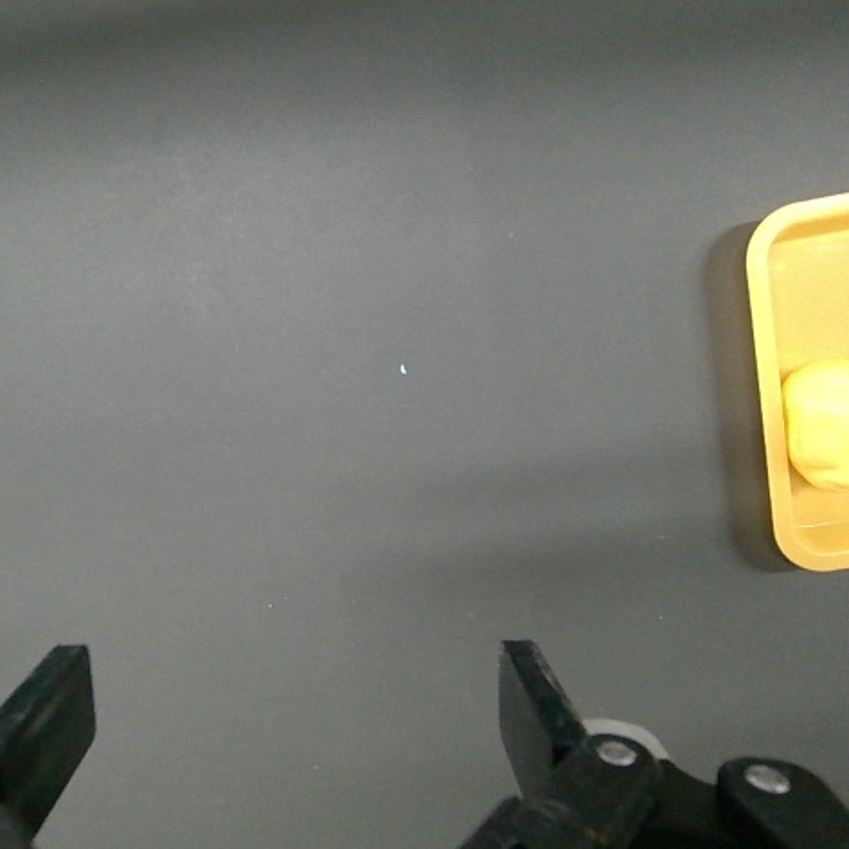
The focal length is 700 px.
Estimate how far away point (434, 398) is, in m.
0.525
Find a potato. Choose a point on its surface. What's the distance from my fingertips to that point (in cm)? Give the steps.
Where the fingertips would meet: at (298, 688), depth ≈ 16.4 cm
Potato: at (839, 421), depth ≈ 46.0 cm
Ahead = object depth - fingertip depth = 46.0 - 16.4 = 29.6 cm
Right of the fingertips ≈ 34.2 cm
Down from the fingertips ≈ -6.4 cm
Total distance = √(ahead² + right² + down²) = √(29.6² + 34.2² + (-6.4)²) = 45.7 cm
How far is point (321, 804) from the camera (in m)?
0.574
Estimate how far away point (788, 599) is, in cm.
53.1
